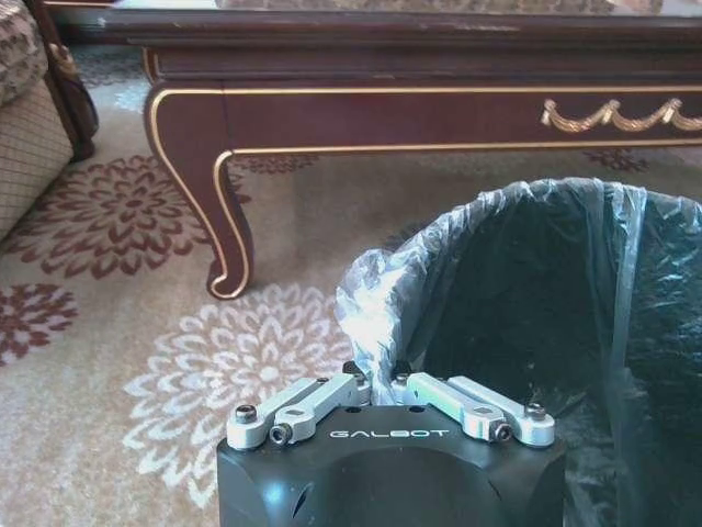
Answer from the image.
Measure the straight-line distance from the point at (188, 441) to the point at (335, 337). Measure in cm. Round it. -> 30 cm
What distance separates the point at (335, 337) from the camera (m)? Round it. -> 0.81 m
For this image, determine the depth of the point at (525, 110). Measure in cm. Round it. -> 69 cm
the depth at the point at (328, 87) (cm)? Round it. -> 63 cm
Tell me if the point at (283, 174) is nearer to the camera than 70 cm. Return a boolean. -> false
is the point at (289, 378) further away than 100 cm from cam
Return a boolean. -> false
